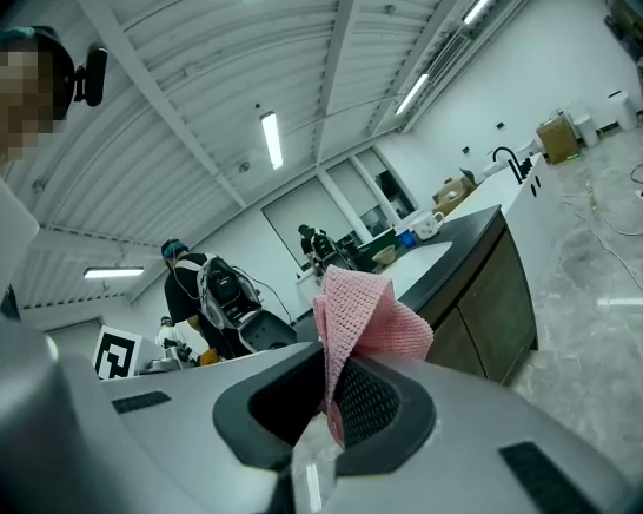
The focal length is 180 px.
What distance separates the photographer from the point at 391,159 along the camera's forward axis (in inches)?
172.18

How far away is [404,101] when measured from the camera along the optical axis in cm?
285.0

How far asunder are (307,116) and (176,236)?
338.0 centimetres

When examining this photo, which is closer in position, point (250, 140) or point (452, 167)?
point (250, 140)

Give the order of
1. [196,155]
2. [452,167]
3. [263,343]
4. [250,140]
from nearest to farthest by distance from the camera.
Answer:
[263,343], [196,155], [250,140], [452,167]

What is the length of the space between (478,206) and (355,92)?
2.932m

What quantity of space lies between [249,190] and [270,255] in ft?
4.906

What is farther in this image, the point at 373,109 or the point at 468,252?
the point at 373,109

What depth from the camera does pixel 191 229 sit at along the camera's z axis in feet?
10.613

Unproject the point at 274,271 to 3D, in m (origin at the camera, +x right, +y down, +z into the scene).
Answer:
(-1.035, 0.329, 3.876)

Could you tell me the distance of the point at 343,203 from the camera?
420.7 centimetres

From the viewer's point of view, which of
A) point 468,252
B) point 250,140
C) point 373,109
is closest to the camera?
point 468,252

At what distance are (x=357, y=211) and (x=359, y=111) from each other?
2.346 m

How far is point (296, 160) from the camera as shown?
3667 mm

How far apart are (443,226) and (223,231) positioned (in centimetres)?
415.1

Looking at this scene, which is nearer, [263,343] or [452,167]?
[263,343]

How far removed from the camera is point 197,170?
2.099m

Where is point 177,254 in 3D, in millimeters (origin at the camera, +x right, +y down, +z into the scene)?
(-999, -17, 1041)

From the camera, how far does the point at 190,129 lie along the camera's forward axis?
4.805ft

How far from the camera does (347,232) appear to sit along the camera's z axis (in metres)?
4.300

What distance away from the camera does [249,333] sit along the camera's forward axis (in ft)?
3.489

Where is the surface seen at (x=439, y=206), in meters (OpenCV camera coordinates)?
(2.098, -0.888, 2.713)

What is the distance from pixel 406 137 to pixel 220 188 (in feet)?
17.591
